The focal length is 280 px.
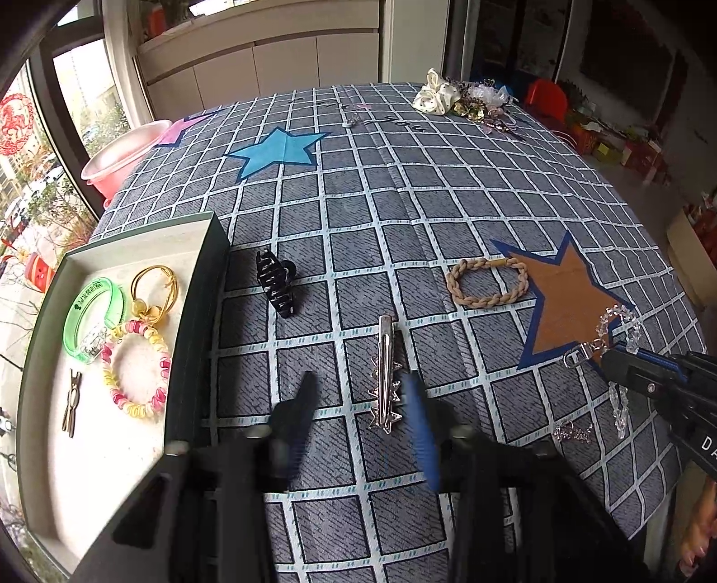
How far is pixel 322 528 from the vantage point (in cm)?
10.1

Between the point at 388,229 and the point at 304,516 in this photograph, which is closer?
the point at 304,516

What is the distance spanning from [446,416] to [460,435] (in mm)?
12

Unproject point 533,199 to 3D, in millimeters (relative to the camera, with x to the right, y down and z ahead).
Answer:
(185, -101, 244)

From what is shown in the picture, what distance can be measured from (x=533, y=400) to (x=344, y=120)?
0.386m

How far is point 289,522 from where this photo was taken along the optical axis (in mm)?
101

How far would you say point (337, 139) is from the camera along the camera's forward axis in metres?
0.300

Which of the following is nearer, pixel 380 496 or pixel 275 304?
pixel 380 496

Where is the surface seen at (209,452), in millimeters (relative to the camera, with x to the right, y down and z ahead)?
(-44, 47, 63)

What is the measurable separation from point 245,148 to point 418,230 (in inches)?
9.88

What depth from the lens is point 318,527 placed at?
10.1 centimetres

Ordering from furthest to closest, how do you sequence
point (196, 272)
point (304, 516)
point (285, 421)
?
point (196, 272), point (304, 516), point (285, 421)

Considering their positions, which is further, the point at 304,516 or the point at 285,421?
the point at 304,516

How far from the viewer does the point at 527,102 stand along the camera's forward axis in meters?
1.148

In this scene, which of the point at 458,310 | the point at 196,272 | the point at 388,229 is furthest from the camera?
the point at 388,229

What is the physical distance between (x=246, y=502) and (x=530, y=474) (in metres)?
0.071

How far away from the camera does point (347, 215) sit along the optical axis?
0.219m

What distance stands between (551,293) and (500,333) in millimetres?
66

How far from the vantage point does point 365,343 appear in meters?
0.158

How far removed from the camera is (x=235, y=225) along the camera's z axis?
0.216 m

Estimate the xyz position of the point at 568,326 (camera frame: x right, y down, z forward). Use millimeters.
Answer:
(154, 23, 161)

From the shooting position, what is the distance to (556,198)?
9.85 inches

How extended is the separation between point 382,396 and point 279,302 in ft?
0.267
